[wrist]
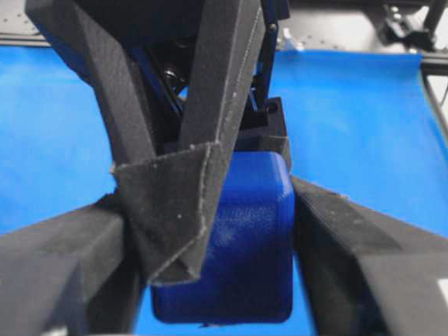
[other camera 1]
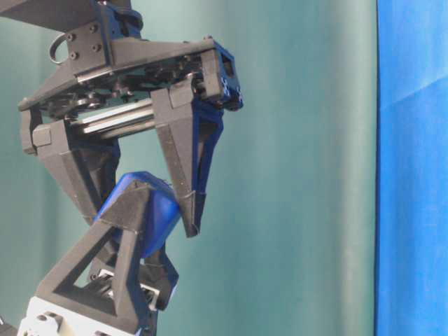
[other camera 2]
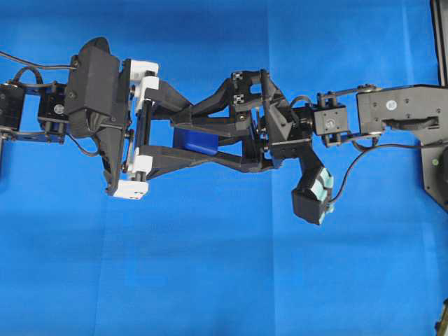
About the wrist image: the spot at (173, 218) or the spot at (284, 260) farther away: The spot at (284, 260).
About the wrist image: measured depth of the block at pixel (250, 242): 143 mm.
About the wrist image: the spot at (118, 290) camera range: 123 mm.
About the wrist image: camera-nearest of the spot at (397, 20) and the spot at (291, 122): The spot at (291, 122).
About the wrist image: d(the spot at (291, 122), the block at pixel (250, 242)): 421 mm.
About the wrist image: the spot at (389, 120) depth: 565 mm.
